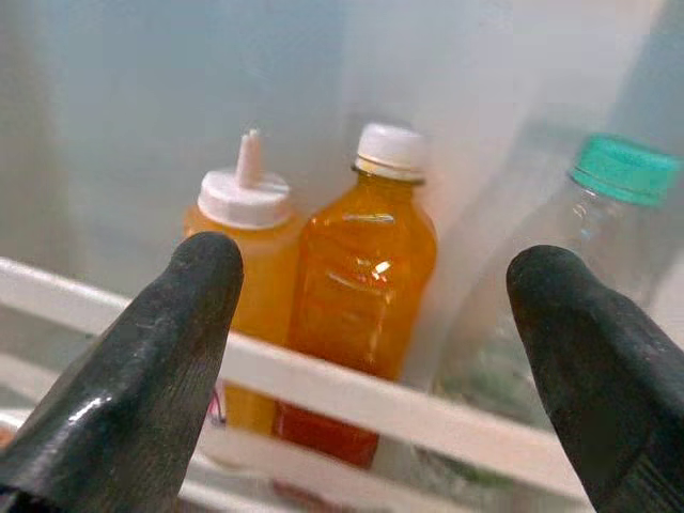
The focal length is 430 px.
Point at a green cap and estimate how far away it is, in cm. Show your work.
Location: (621, 170)
Edges: (615, 198), (635, 143)
Apparent size = √((635 - 615)² + (198 - 143)²) = 59 px
True size ≈ 1.9 cm
Depth = focal length · true size / apparent size = 430 · 1.9 / 59 = 13.8 cm
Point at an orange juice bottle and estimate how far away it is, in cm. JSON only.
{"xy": [369, 246], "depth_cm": 17.6}
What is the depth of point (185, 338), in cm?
6.7
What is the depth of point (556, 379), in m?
0.081
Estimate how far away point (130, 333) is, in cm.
6.4
